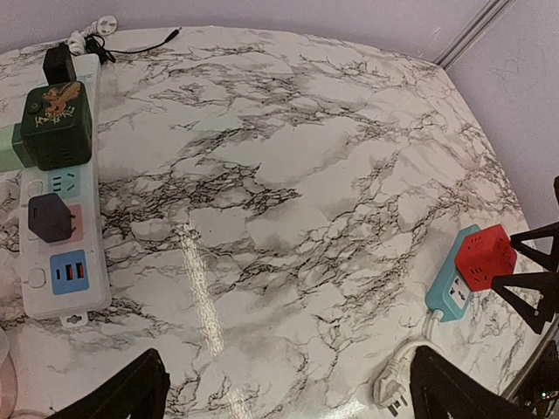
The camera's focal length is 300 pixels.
Which object has the larger distance to the gripper's fingertips, the black plug or the red cube at (485, 257)?
(A) the black plug
(B) the red cube
(B)
select one, left or right: which side of the white power strip is the red cube at (485, 257) on in the picture?
(A) right
(B) left
(A)
Which way does the dark green cube at (57, 127) need to move relative to the camera to reach the red cube at (485, 257), farther or closer?
(A) closer
(B) farther
(B)
In the frame, are the gripper jaws left or right of the dark green cube at (57, 127)?
(A) left
(B) right
(B)
Up or down in the image: which way must the dark green cube at (57, 127) move to reach the black plug?
(A) up
(B) down
(B)
which direction in depth does the white power strip travel to get to the red cube at (485, 257): farther from the camera or closer to it?
(A) farther
(B) closer
(A)
